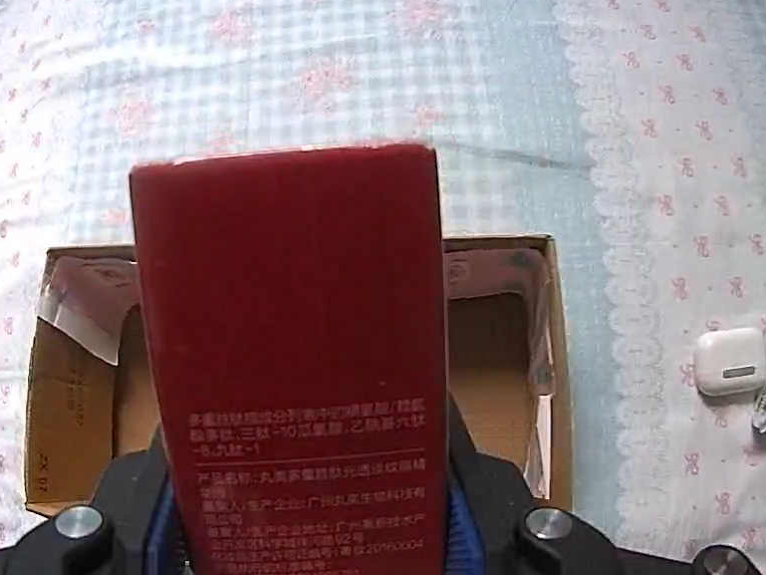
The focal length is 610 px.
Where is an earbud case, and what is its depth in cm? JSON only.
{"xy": [728, 359], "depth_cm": 33.2}
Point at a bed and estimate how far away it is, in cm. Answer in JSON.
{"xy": [407, 20], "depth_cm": 47.7}
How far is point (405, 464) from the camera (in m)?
0.083
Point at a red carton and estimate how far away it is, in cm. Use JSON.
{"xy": [308, 419], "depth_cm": 8.2}
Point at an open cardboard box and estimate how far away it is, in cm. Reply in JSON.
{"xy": [552, 369], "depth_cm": 29.5}
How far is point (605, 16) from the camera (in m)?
0.435
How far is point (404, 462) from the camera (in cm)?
8.3
